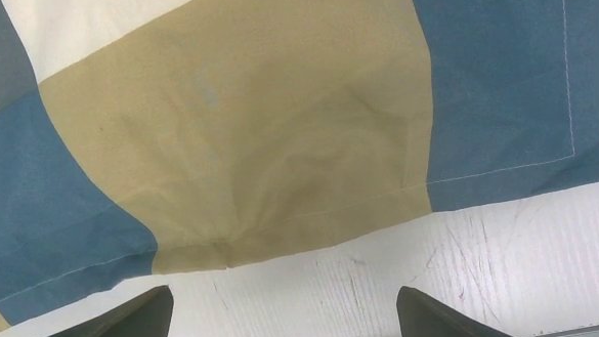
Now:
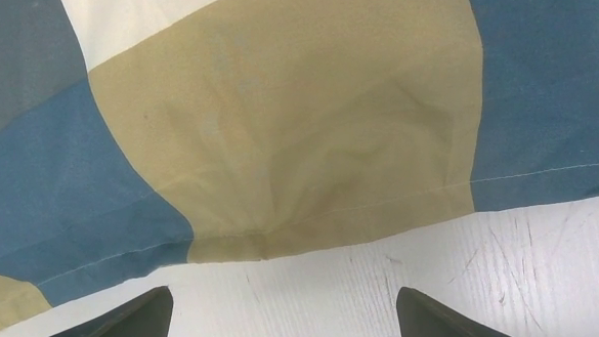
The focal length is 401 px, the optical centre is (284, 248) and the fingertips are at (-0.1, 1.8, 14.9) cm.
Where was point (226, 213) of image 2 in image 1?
[190, 223]
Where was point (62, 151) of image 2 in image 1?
[15, 165]
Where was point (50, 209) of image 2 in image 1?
[4, 225]
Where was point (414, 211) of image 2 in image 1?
[375, 214]
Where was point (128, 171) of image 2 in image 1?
[86, 184]
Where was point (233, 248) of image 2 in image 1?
[199, 257]
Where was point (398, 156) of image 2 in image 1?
[357, 161]
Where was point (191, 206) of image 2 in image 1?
[154, 217]
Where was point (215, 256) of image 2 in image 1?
[180, 266]
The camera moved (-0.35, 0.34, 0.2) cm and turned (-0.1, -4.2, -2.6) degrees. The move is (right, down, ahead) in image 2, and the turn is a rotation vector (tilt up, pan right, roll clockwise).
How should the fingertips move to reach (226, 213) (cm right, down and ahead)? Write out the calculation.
In image 1: (190, 223)
Lens distortion: small
Corrected for the turn = (190, 223) rotated by (0.1, 4.2, 2.6) degrees = (222, 219)
Shift in y = 219 − 213 = 6 px, too small to triangulate
Estimated depth ≈ 25.9 cm
Right of the camera = (x − centre x) × depth / focal length = (226 − 284) × 25.9 / 401 = -3.7 cm
Down from the camera = (y − centre y) × depth / focal length = (213 − 248) × 25.9 / 401 = -2.3 cm
From the fingertips = (right, down, depth) − fingertips = (-3.7, -2.3, 25.9) − (-0.1, 1.8, 14.9) = (-3.6, -4.1, 11.0) cm
Between the fingers? no
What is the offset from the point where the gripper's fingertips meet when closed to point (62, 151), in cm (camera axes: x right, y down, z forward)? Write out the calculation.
In image 1: (15, 165)
Lens distortion: small
Corrected for the turn = (15, 165) rotated by (0.1, 4.2, 2.6) degrees = (59, 157)
Shift in y = 157 − 151 = 6 px, too small to triangulate
Estimated depth ≈ 26.0 cm
Right of the camera ≈ -14.6 cm
Down from the camera ≈ -6.4 cm
From the fingertips = (right, down, depth) − fingertips = (-14.6, -6.4, 26.0) − (-0.1, 1.8, 14.9) = (-14.5, -8.2, 11.1) cm
Between the fingers? no
